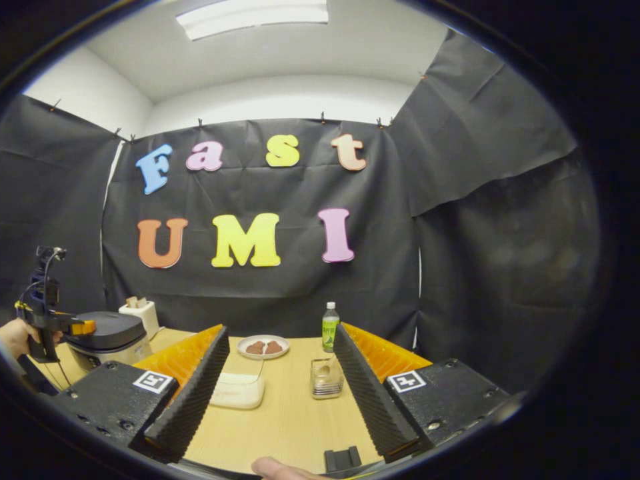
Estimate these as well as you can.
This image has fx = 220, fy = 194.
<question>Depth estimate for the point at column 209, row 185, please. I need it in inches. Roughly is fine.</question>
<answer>From where the picture was taken, the point at column 209, row 185 is about 44 inches away.</answer>
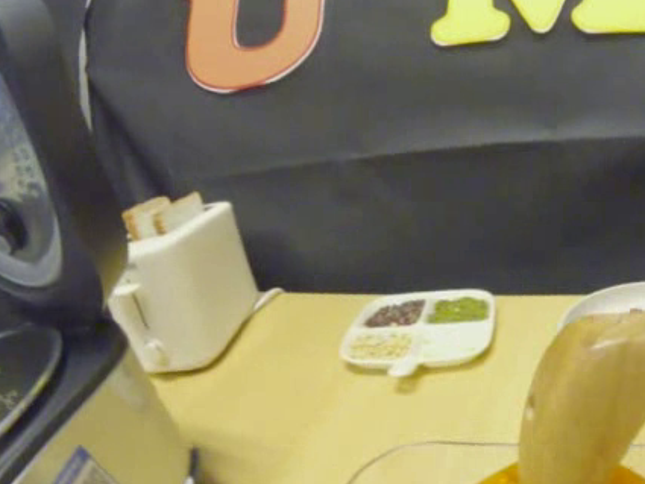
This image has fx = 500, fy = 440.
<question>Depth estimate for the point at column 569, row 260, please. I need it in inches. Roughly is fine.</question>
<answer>From where the picture was taken, the point at column 569, row 260 is about 26 inches away.</answer>
